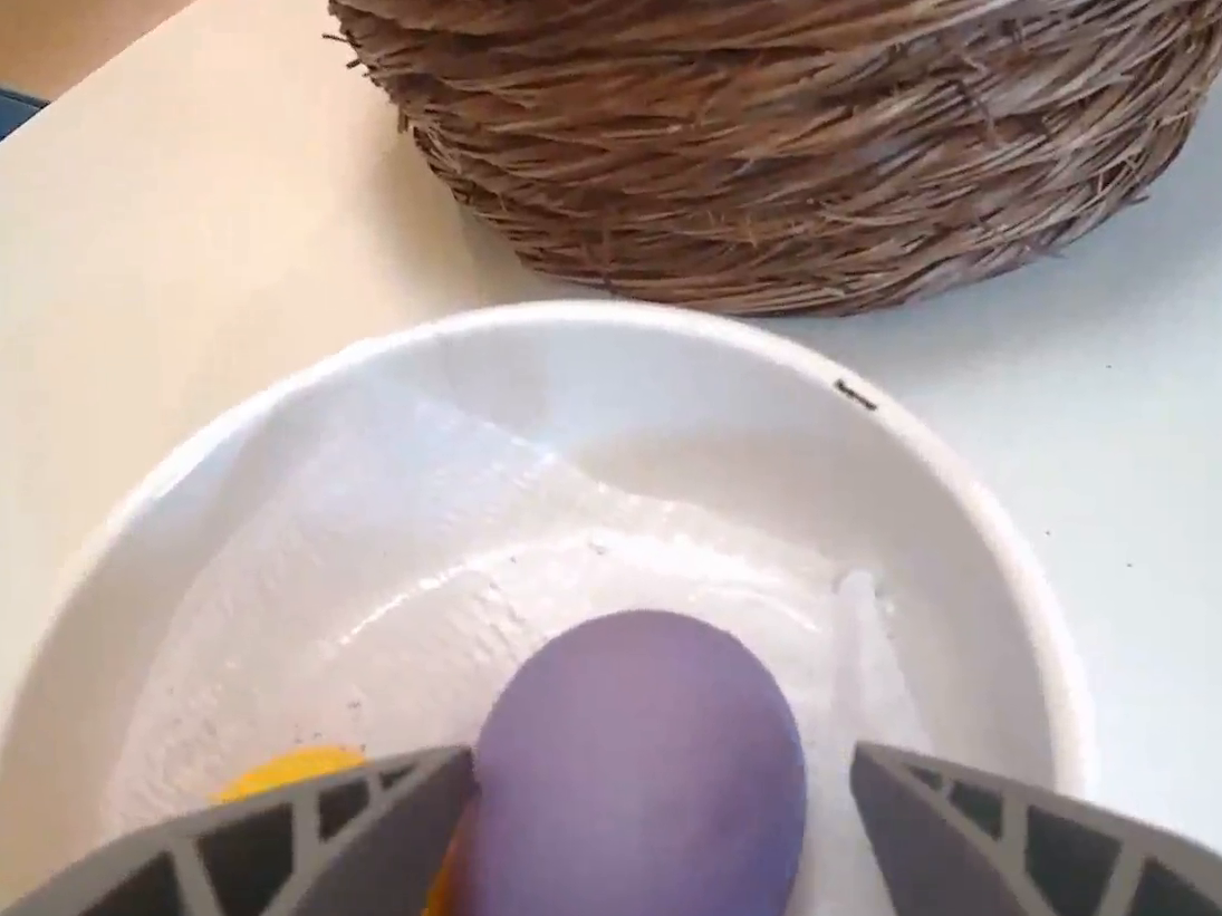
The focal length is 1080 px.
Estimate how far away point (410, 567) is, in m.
0.181
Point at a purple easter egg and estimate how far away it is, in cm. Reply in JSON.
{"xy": [636, 874], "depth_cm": 10.9}
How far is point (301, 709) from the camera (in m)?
0.169
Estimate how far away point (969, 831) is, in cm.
9.6
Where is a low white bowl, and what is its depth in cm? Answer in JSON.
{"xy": [937, 534], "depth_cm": 14.2}
